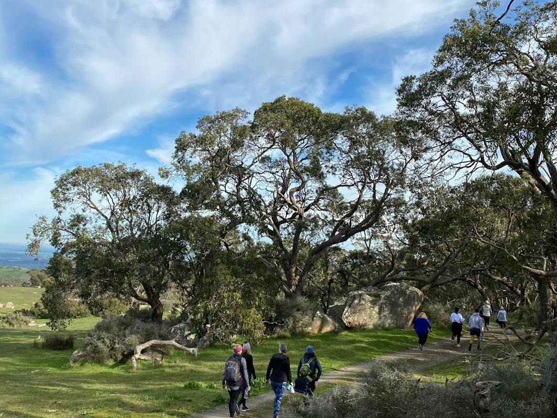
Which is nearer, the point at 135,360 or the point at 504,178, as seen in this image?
the point at 135,360

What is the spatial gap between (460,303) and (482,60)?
3828 centimetres

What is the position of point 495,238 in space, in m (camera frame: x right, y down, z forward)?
(12.00, 1.59, 27.18)

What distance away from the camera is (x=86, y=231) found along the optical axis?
2827 centimetres

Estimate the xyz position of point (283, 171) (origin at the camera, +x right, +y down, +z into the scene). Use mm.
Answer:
(281, -2644, 31713)

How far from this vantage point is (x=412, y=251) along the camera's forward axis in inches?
1268

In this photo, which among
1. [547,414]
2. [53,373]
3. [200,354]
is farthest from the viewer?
[200,354]

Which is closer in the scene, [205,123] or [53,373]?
[53,373]

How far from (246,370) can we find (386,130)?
64.2 feet

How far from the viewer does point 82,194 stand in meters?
28.7

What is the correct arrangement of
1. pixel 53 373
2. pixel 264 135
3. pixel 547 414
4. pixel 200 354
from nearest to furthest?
pixel 547 414
pixel 53 373
pixel 200 354
pixel 264 135

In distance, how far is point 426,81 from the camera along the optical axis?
1995 cm

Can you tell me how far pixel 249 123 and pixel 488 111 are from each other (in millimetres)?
15608

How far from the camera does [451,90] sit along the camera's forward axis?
1934cm

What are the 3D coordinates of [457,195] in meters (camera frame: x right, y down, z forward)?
(9.08, -0.77, 24.58)

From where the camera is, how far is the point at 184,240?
29532mm

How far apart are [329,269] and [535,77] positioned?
27.2 metres

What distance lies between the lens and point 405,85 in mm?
21235

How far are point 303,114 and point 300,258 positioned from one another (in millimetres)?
12348

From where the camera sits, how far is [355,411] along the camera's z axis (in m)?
7.91

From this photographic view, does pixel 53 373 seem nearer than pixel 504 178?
Yes

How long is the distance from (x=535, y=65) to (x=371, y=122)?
11742 millimetres

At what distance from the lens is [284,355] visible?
13269 millimetres
